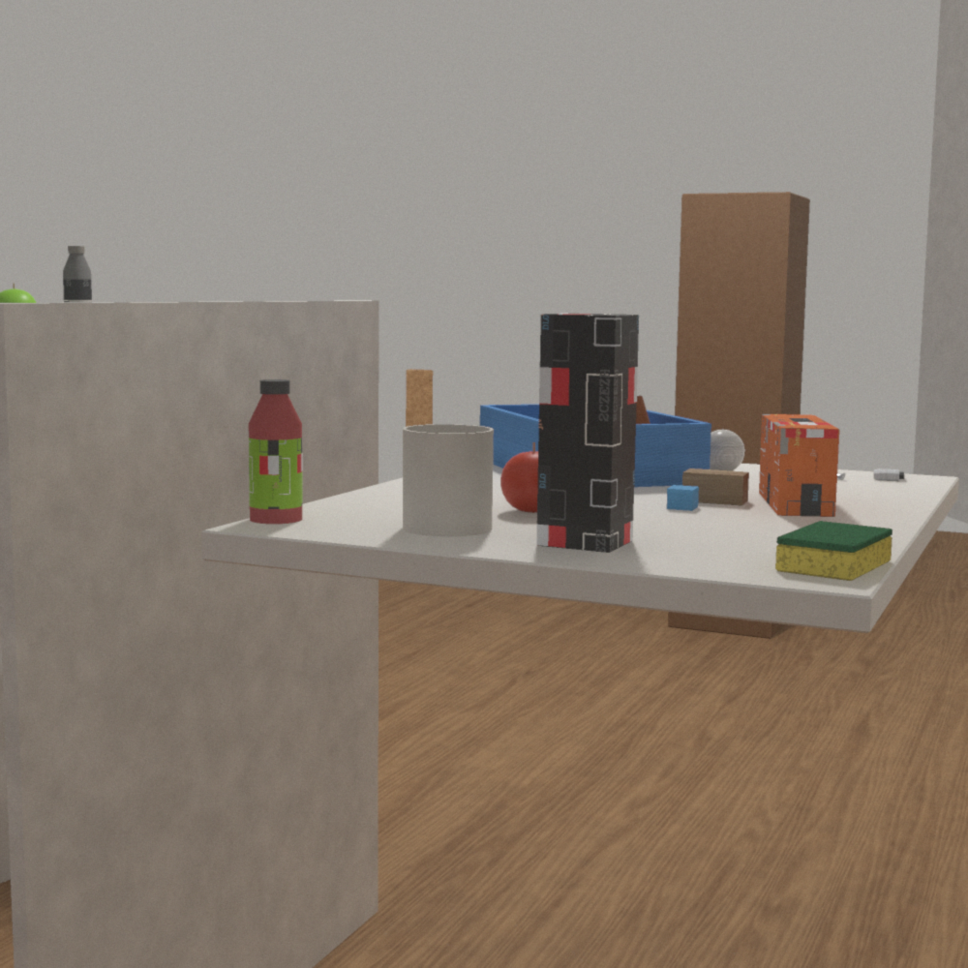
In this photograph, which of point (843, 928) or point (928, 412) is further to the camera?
point (928, 412)

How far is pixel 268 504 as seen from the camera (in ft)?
4.42

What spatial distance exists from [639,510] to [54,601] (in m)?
0.64

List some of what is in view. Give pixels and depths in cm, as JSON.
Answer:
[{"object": "plug", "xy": [888, 474], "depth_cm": 171.3}]

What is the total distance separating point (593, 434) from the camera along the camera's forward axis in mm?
1217

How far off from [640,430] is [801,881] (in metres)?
1.11

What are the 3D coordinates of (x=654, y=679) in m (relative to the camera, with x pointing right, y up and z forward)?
(0.448, -0.512, 3.570)

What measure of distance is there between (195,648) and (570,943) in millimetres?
826

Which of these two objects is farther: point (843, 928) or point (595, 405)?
point (843, 928)

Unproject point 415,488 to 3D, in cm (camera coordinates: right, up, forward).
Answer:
(-6.5, -0.4, 130.0)

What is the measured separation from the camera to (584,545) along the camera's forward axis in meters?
1.24

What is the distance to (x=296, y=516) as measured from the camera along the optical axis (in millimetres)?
1363

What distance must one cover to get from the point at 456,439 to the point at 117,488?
47.3 cm

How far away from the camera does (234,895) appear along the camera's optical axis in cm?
182.8

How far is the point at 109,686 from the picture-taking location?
155.8cm

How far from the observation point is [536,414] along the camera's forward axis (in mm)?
1894

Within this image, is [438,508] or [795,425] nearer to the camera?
[438,508]

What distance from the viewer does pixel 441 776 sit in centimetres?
283.7
